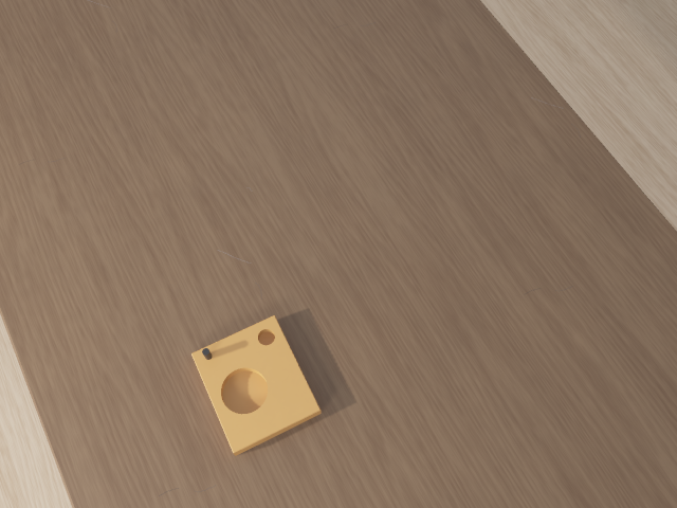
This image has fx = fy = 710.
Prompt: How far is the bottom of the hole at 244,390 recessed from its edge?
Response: 0.8 centimetres.

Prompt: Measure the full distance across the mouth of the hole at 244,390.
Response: 3.4 centimetres.

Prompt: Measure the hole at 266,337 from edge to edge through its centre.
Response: 1.3 centimetres.

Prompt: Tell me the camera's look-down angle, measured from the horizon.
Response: 65 degrees.

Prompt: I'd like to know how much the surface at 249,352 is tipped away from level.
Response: 0 degrees.

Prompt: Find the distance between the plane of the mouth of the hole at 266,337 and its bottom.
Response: 0.7 centimetres.

